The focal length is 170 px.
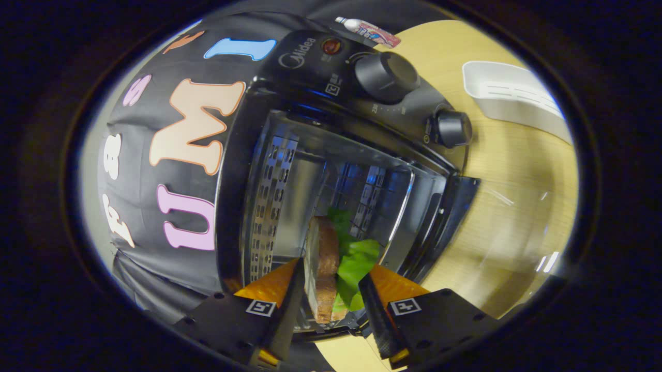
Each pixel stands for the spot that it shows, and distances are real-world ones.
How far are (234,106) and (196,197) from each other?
377mm

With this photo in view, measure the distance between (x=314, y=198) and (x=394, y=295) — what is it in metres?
0.23

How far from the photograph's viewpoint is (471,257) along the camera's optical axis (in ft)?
0.33

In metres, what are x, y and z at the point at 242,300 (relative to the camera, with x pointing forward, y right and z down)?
(0.057, -0.046, 0.061)

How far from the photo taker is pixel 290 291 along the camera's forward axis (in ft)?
0.27

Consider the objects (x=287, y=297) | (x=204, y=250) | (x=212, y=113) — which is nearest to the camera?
(x=287, y=297)

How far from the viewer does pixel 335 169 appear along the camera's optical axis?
258mm

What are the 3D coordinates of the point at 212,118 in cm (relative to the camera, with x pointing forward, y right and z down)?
(40.0, -40.6, -28.3)

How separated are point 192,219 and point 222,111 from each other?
0.45 m

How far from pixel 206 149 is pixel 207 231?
336 mm

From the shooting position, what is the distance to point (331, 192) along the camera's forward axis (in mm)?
264

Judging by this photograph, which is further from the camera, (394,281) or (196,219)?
(196,219)

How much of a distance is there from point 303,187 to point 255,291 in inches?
8.10

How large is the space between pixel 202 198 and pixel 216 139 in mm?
232

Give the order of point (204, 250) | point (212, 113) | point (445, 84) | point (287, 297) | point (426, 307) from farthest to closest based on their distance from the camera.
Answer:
point (204, 250) > point (212, 113) > point (445, 84) > point (287, 297) > point (426, 307)

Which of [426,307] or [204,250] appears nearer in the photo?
[426,307]

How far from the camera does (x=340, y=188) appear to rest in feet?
0.83

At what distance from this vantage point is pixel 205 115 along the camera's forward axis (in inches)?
15.01

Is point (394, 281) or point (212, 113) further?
point (212, 113)

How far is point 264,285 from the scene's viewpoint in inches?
3.28

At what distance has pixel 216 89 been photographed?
368 mm

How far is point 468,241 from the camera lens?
0.360ft

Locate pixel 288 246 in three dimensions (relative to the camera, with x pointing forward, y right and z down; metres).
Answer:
(0.285, -0.085, 0.112)
